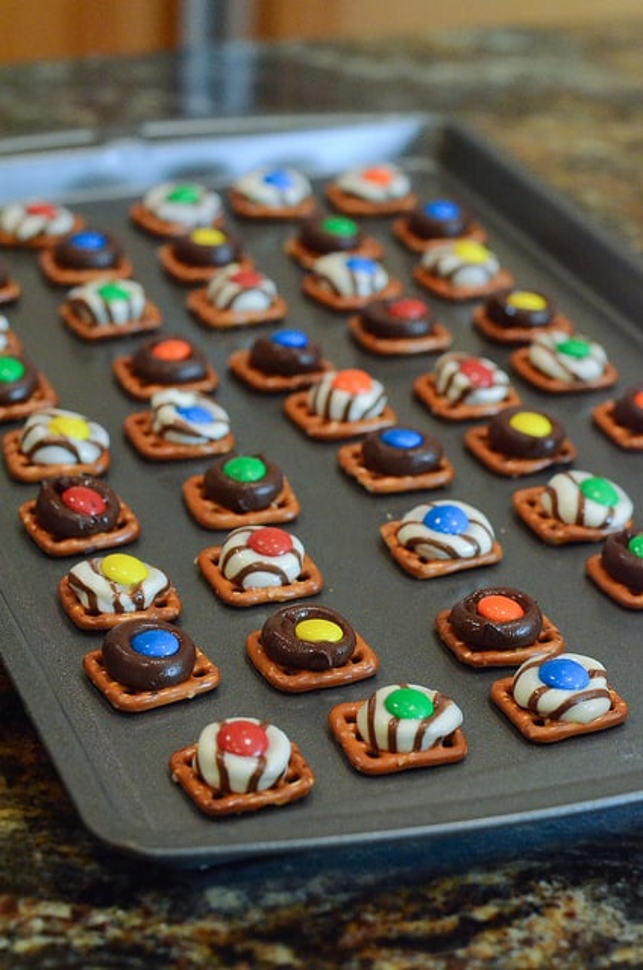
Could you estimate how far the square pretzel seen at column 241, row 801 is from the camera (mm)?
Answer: Roughly 598 millimeters
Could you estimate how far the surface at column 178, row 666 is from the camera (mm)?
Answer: Roughly 639 millimeters
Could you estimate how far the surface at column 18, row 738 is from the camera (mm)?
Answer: Roughly 629 millimeters
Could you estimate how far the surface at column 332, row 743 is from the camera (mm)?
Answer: Roughly 631 millimeters
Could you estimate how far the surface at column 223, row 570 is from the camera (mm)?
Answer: Roughly 689 millimeters
